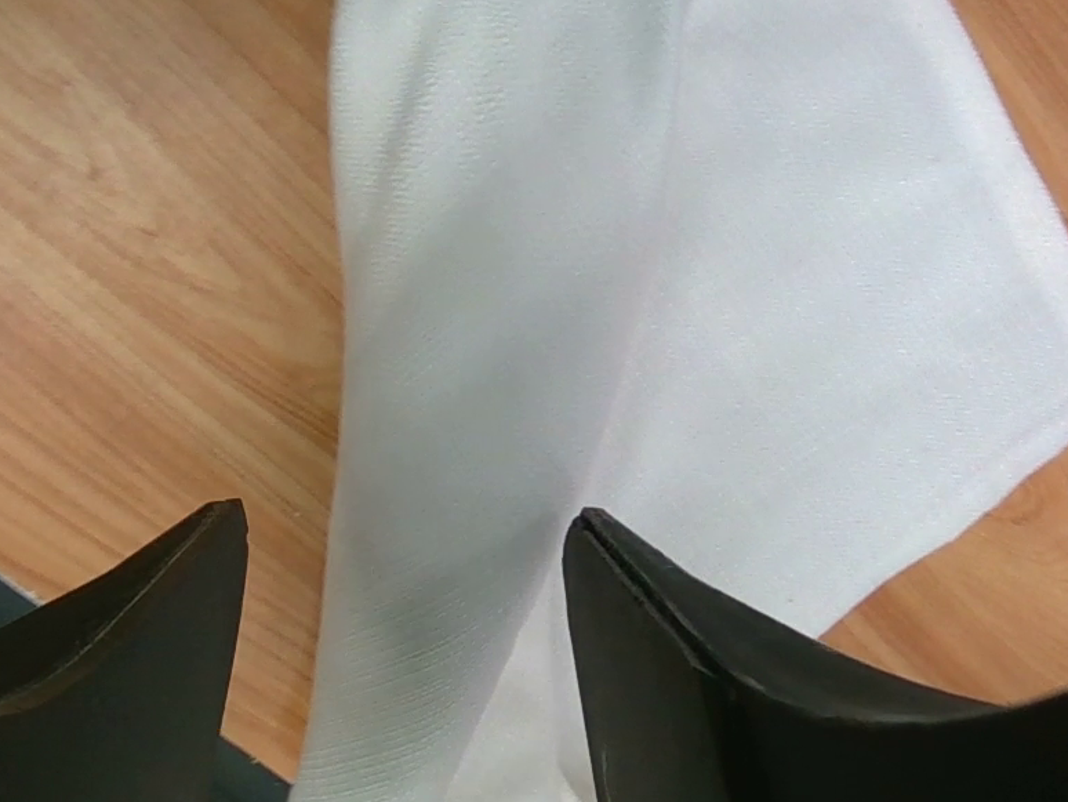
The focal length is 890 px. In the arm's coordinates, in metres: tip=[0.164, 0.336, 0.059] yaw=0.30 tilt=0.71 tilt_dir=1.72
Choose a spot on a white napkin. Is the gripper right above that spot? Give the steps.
White napkin: at (730, 322)
Where the gripper would land: (386, 493)
Offset right in the picture ~ 0.078 m
Offset up in the picture ~ 0.030 m
Picture right, in the arm's axes = (cos(yaw), sin(yaw)) = (cos(0.30), sin(0.30)) = (0.955, 0.296)
Picture up, in the arm's axes = (-sin(yaw), cos(yaw)) = (-0.296, 0.955)
Move = offset right * picture right + offset up * picture up = 0.078 * (0.955, 0.296) + 0.030 * (-0.296, 0.955) = (0.066, 0.052) m
Goal = tip + move = (0.164, 0.336) + (0.066, 0.052) = (0.230, 0.388) m
Length of the move = sqrt(0.066**2 + 0.052**2) = 0.084 m
Lined up (within 0.02 m)? 0.084 >= 0.02, so no
